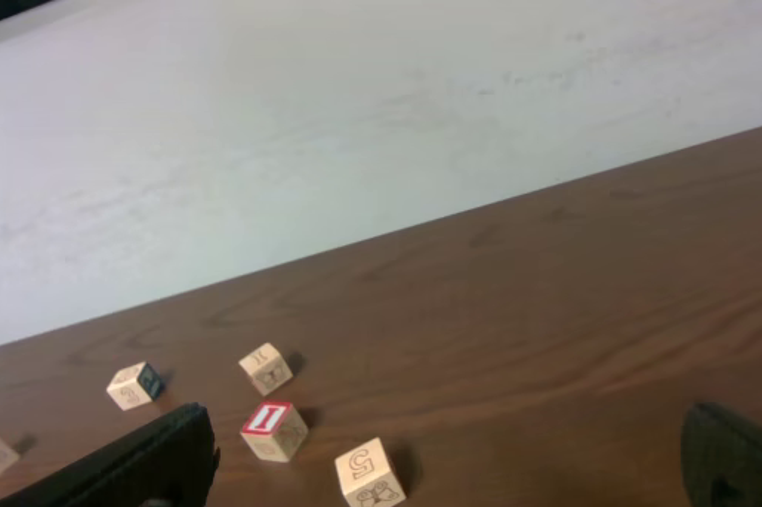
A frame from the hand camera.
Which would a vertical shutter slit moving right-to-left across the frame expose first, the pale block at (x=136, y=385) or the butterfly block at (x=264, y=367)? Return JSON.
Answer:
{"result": "the butterfly block"}
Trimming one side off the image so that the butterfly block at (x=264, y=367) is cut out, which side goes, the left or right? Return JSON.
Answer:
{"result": "left"}
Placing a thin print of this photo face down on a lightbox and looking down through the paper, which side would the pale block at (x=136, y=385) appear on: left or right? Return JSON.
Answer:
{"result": "right"}
